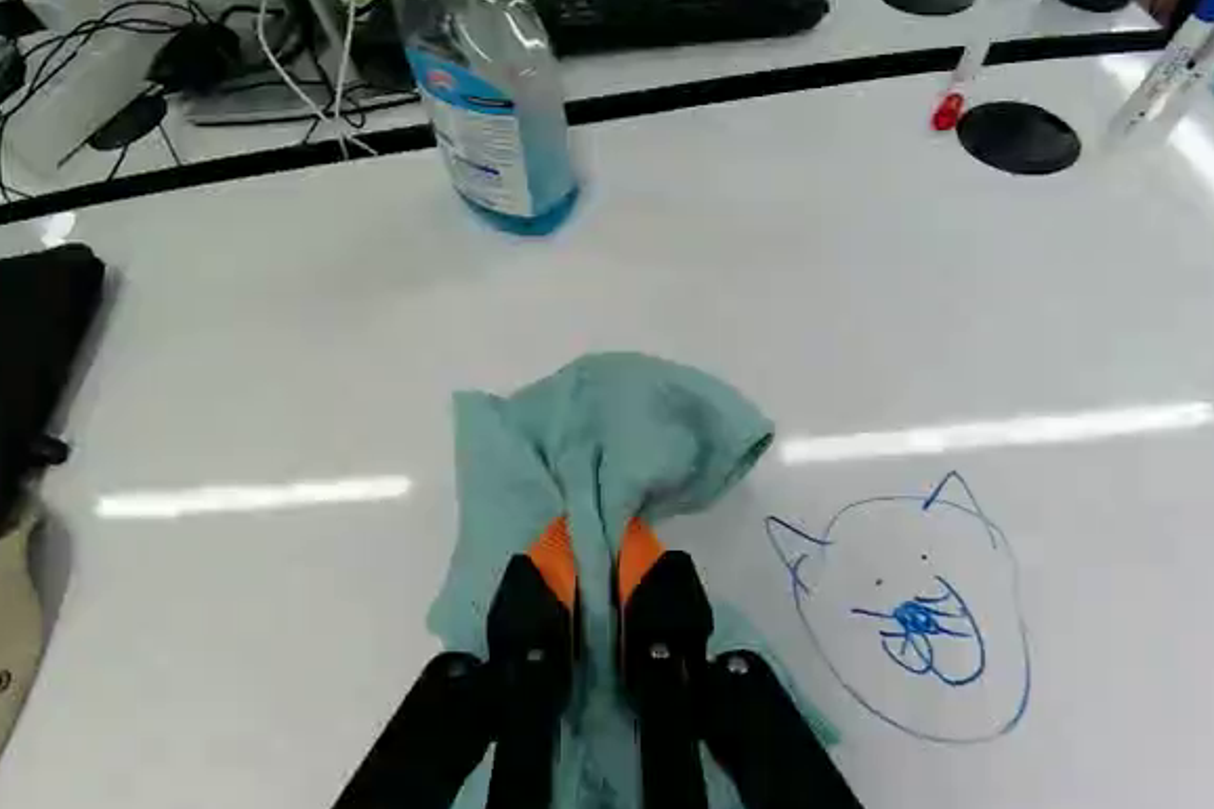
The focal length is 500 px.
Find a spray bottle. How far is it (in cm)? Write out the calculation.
Position in the image: (500, 106)
Endpoints: (419, 90), (548, 46)
Size in the image = √((548 − 419)² + (90 − 46)²) = 136 px
True size ≈ 9.0 cm
Distance from the camera = focal length × true size / size in the image = 500 × 9.0 / 136 = 33.1 cm
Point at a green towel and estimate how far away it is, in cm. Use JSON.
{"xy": [626, 423], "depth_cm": 19.3}
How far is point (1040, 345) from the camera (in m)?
0.308
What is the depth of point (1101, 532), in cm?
25.8
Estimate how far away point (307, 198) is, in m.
0.435
